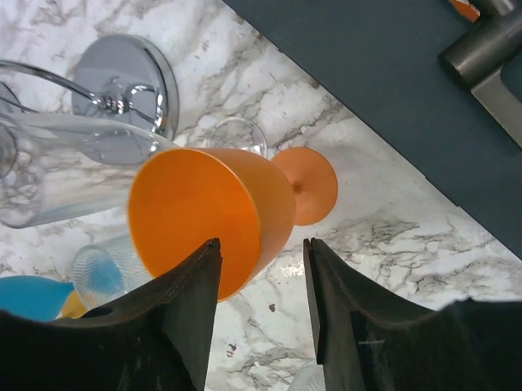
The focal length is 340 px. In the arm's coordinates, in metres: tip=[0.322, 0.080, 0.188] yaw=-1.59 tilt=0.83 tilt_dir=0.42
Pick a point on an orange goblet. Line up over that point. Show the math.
Orange goblet: pixel (193, 195)
Spot straight below the gripper: (272, 241)
Error right in the image ≈ -0.071 m
Error up in the image ≈ 0.015 m
Image right, in the arm's axes = (cos(yaw), sin(yaw)) = (cos(-1.59), sin(-1.59)) = (-0.019, -1.000)
Image up, in the arm's axes = (-sin(yaw), cos(yaw)) = (1.000, -0.019)
Move = error right × image right + error up × image up = -0.071 × (-0.019, -1.000) + 0.015 × (1.000, -0.019) = (0.016, 0.071) m
Target = tip + move = (0.322, 0.080) + (0.016, 0.071) = (0.338, 0.151) m
Distance to move = √(0.016² + 0.071²) = 0.073 m
Lined up to begin with (within 0.02 m)? 0.073 ≥ 0.02, so no
